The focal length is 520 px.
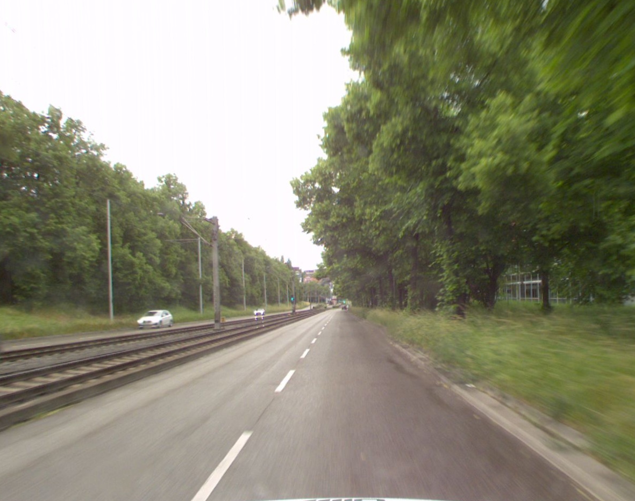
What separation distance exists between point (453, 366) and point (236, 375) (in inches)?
185

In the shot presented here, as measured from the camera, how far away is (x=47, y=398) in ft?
25.2

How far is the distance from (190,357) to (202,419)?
807cm

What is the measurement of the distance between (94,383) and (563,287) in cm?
3903

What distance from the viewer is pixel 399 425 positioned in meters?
6.28

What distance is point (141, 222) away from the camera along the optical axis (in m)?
61.4

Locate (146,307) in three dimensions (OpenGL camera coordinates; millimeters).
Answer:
(-17303, -5901, -53583)

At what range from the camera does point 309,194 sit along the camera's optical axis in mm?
26177

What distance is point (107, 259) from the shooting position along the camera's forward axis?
4730 cm

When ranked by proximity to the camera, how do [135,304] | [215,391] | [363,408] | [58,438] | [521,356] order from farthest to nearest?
[135,304]
[215,391]
[363,408]
[521,356]
[58,438]

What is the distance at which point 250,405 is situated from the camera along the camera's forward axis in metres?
7.86

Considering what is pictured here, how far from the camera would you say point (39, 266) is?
39003mm

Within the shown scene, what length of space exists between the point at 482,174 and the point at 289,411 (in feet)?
22.5

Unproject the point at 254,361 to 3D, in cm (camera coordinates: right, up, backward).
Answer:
(-171, -302, -1409)

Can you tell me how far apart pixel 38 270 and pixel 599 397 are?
40.0 m

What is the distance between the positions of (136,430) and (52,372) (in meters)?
6.95

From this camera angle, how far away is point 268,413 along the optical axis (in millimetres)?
7109

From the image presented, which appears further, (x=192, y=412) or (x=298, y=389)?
(x=298, y=389)

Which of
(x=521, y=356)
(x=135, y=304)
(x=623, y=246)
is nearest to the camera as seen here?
(x=521, y=356)

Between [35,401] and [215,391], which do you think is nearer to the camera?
[35,401]

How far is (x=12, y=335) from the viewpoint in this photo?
29.9 m

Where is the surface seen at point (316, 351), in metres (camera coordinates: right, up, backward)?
(0.00, -3.30, -16.94)

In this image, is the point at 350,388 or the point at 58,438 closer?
the point at 58,438
